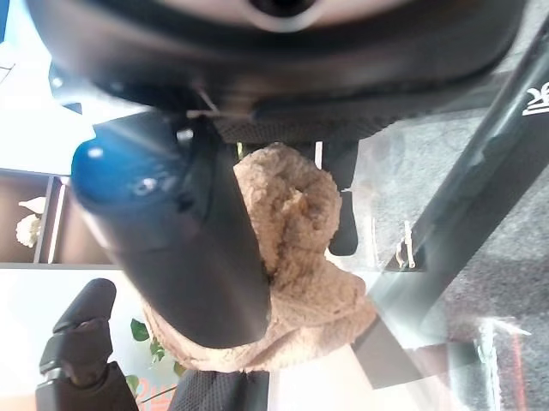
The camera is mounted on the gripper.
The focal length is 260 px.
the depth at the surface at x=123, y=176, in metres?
roughly 0.050 m
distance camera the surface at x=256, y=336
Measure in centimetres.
roughly 8.8 cm
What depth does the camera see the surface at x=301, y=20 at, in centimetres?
roughly 4.2 cm
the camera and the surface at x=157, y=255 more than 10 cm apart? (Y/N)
N
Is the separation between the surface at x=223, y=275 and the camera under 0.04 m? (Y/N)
N
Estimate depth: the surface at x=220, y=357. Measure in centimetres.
roughly 12.0 cm
